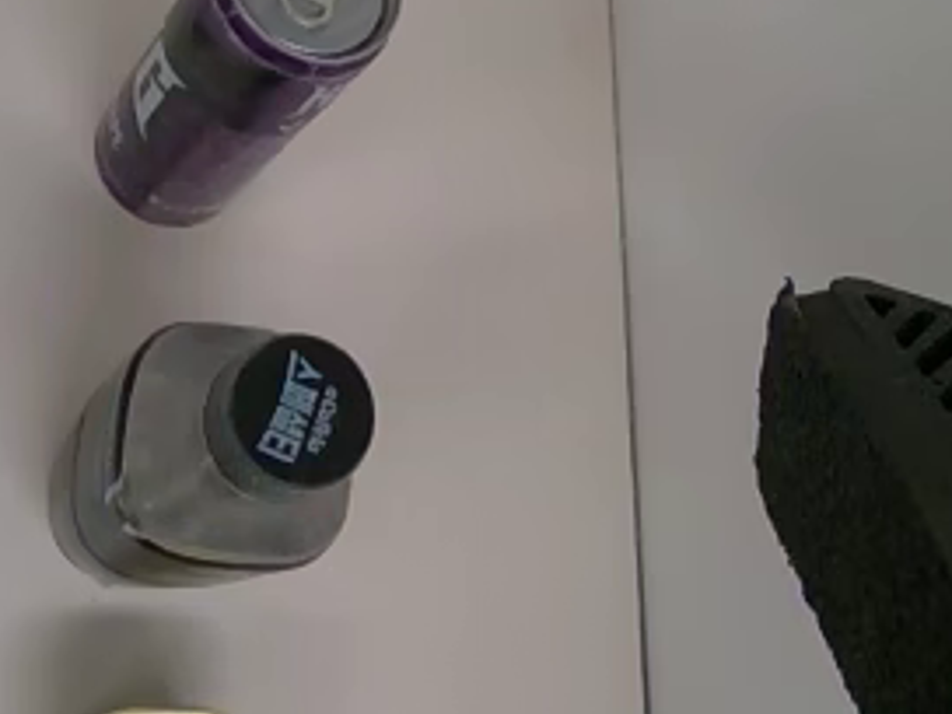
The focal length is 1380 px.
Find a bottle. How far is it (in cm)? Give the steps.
Position in the image: (204, 467)
Edges: (201, 581), (223, 326)
Span in pixels = √((223 - 201)² + (581 - 326)²) = 256 px
Real span ≈ 6.9 cm
Depth = focal length × real span / span in pixels = 1380 × 6.9 / 256 = 37.2 cm
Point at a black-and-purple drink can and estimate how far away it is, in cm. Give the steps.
Position in the image: (292, 1)
Edges: (171, 14), (316, 111)
Span in pixels = √((316 - 171)² + (111 - 14)²) = 174 px
Real span ≈ 5.2 cm
Depth = focal length × real span / span in pixels = 1380 × 5.2 / 174 = 41.2 cm
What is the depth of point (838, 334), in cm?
10.1
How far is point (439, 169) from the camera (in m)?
0.571
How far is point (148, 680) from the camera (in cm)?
46.4
